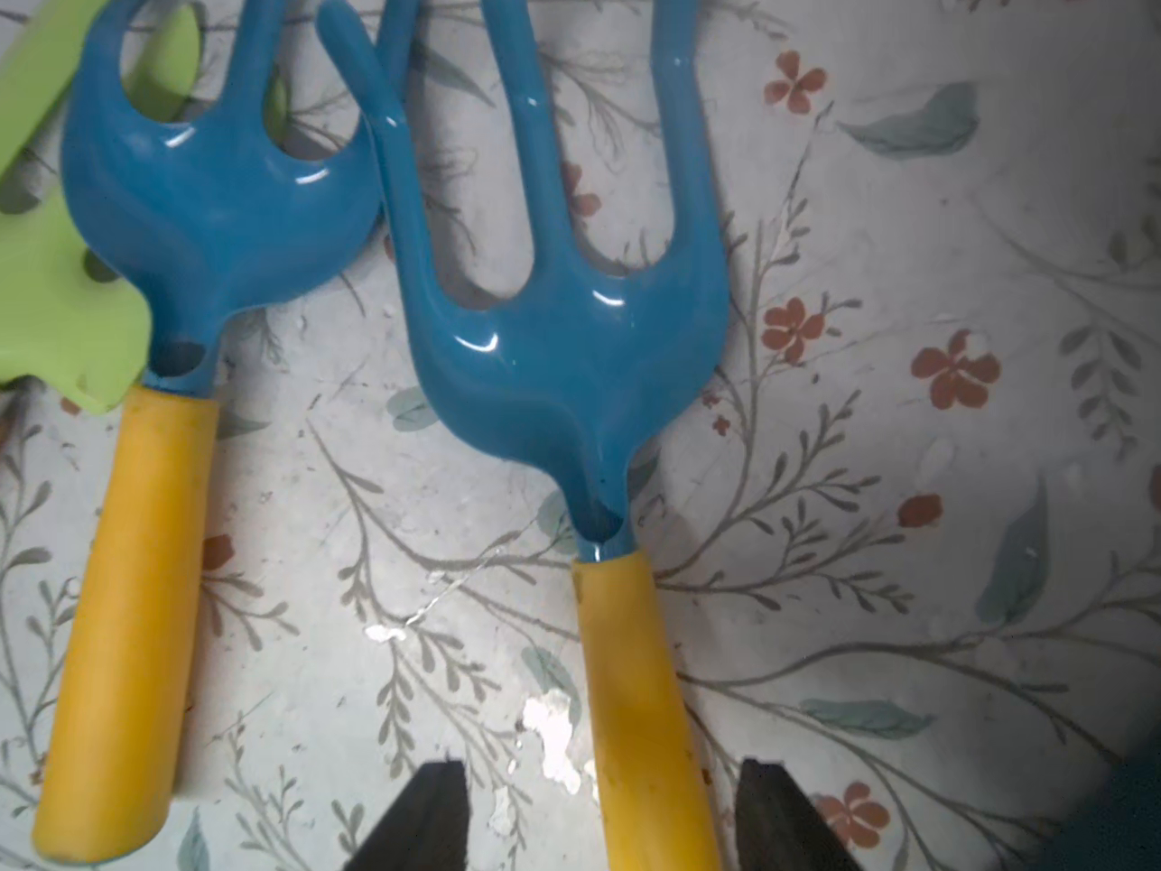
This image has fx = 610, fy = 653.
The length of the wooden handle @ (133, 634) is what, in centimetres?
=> Looks like 10.0 centimetres.
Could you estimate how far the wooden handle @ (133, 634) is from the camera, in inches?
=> Somewhere near 5.3 inches.
